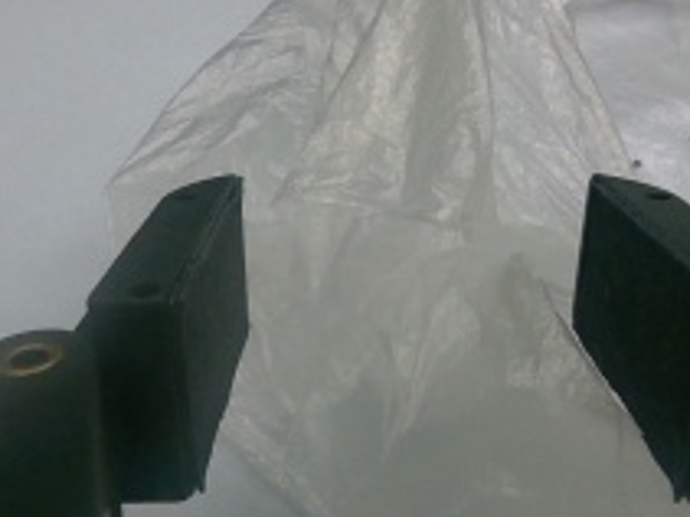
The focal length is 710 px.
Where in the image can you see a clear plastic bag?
(443, 155)

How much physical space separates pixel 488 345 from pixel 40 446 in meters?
0.111

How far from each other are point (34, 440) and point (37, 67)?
22.1 centimetres

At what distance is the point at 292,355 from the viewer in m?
0.162

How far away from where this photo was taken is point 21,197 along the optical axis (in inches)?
8.12

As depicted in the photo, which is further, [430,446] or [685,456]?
[430,446]

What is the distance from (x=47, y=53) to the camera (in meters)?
0.258

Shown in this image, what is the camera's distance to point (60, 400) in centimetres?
6.8

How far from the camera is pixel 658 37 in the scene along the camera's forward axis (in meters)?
0.286

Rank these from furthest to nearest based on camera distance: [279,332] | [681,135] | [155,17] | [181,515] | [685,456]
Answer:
1. [155,17]
2. [681,135]
3. [279,332]
4. [181,515]
5. [685,456]

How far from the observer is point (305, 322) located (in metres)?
0.164

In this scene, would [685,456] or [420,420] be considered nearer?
[685,456]

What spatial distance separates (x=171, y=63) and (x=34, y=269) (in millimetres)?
103

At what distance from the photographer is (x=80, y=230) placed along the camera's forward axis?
0.198m

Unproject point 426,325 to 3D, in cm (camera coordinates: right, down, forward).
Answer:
(1.8, 1.5, 15.9)

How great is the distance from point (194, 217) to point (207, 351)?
1.9cm

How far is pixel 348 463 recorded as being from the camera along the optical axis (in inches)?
5.83

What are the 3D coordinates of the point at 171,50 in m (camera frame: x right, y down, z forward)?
(-0.064, -0.077, 0.264)
